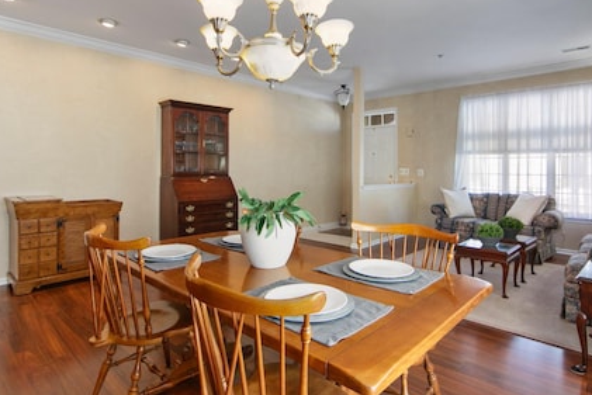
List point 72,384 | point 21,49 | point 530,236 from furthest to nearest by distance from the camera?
1. point 530,236
2. point 21,49
3. point 72,384

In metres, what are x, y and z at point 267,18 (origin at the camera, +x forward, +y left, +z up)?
(3.33, 0.28, 1.74)

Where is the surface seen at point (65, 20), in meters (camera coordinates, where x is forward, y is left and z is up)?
(3.31, 2.27, 1.75)

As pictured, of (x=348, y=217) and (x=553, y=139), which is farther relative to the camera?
(x=348, y=217)

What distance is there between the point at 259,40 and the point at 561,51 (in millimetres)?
4544

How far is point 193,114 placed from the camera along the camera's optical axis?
180 inches

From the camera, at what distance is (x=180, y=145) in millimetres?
4518

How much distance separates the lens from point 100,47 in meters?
3.91

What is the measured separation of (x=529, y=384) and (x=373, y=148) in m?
5.52

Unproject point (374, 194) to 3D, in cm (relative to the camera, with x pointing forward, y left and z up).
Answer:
(538, -117, 7)

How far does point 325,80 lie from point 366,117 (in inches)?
67.7

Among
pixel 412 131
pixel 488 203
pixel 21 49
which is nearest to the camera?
pixel 21 49

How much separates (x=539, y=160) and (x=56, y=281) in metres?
6.29

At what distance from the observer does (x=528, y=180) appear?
5390 mm

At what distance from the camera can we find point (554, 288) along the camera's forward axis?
143 inches

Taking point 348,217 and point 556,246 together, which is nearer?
point 556,246

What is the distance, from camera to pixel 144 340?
1.61 m

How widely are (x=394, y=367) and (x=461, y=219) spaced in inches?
185

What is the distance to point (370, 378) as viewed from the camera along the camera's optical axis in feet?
2.85

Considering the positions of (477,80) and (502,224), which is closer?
(502,224)

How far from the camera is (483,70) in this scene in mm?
5330

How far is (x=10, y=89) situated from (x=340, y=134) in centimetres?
537

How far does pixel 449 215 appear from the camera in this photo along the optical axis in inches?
213
